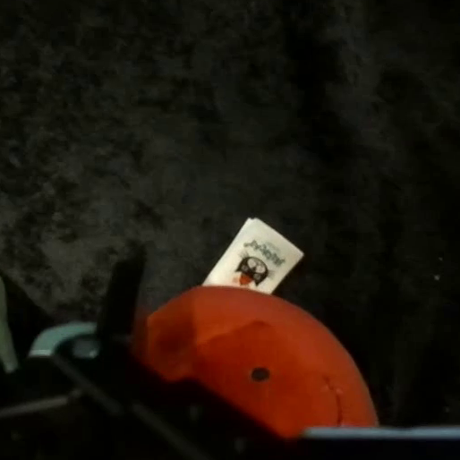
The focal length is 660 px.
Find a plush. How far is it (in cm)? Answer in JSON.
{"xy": [263, 345], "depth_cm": 14.5}
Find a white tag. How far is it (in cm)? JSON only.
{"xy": [256, 259], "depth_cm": 19.4}
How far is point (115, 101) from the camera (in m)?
0.216
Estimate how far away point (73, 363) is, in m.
0.111
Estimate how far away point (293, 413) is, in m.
0.139
